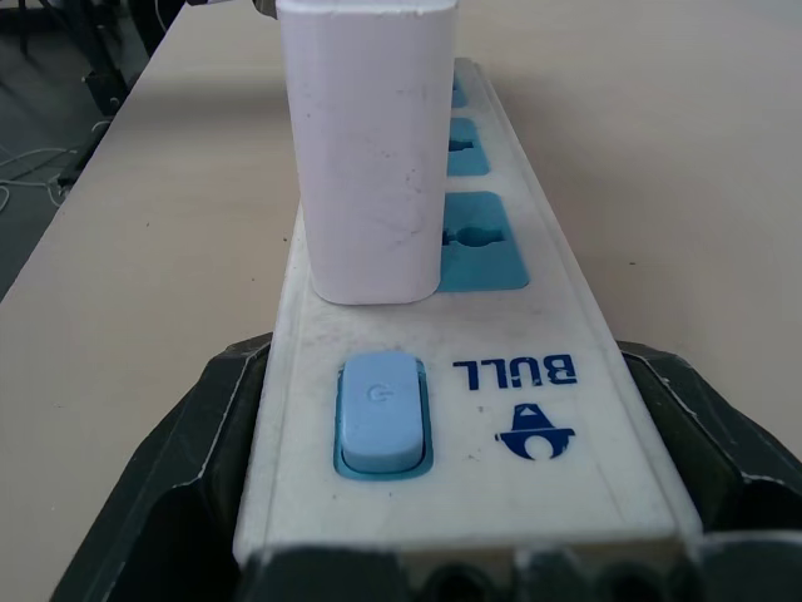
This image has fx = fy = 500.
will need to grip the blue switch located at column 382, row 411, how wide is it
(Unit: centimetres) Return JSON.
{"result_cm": 1.1}
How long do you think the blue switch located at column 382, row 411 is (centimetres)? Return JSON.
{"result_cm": 1.7}
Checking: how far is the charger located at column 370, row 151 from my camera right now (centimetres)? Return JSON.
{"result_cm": 6.8}
